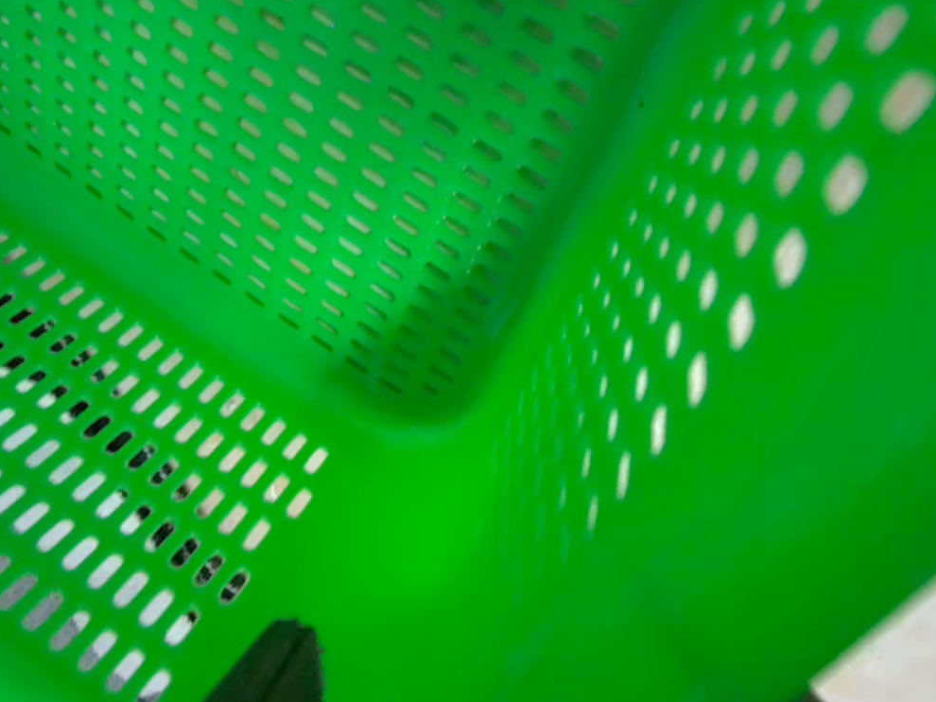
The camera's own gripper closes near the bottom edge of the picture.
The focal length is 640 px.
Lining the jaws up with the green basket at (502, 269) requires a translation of 0.2 centimeters right and 2.5 centimeters up.
